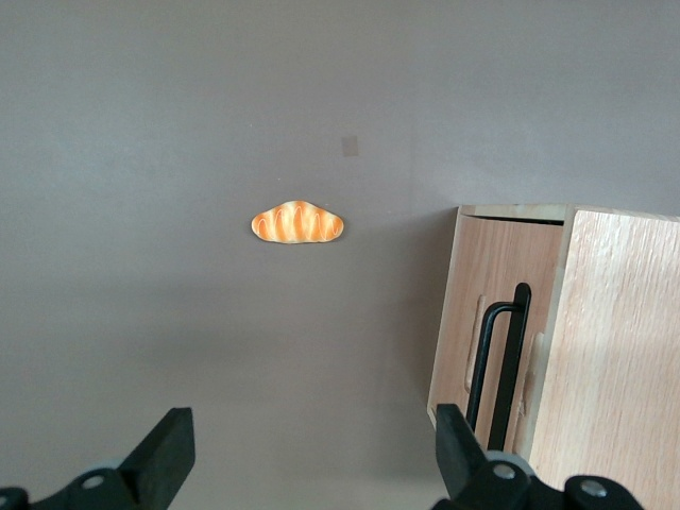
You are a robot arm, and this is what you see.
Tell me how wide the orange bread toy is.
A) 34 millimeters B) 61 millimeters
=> B) 61 millimeters
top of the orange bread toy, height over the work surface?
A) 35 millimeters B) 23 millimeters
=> A) 35 millimeters
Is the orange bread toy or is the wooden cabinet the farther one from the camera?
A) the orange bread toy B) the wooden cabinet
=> A) the orange bread toy
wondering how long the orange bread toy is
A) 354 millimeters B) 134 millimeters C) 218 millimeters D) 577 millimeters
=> B) 134 millimeters
